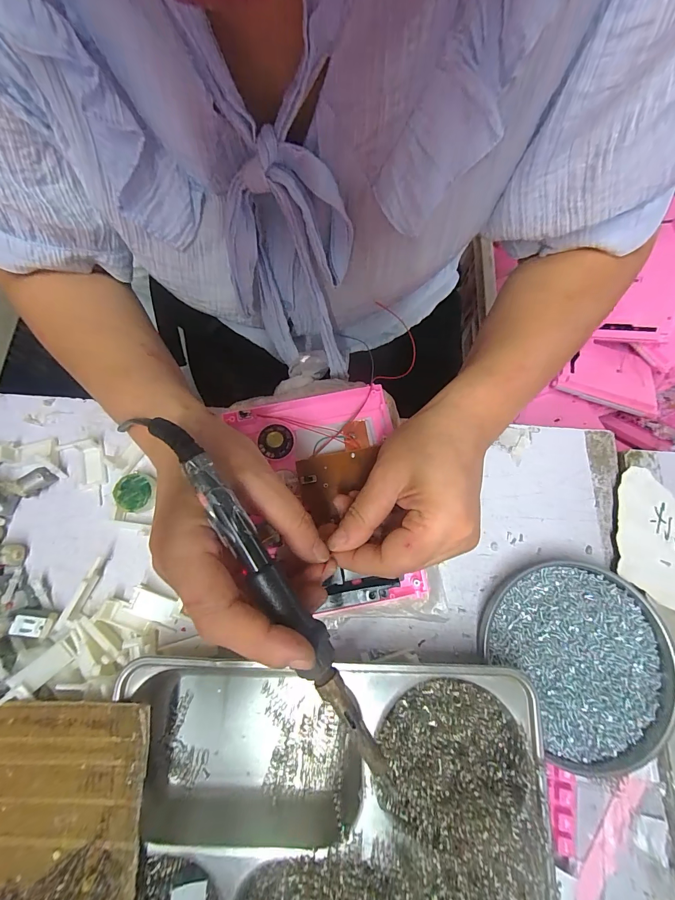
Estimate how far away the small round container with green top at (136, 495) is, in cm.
30.3
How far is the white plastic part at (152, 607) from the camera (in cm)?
28.3
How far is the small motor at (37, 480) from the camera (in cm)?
30.3
